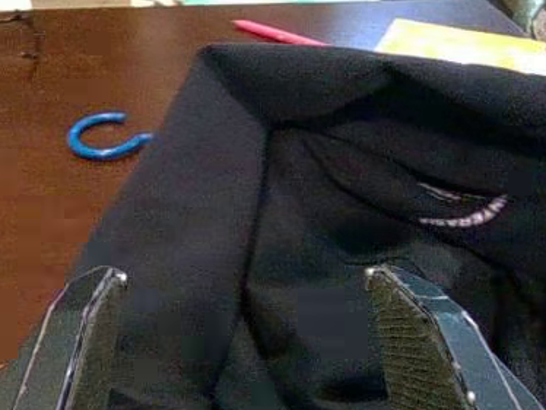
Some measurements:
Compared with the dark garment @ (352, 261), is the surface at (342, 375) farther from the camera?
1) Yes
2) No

2) No

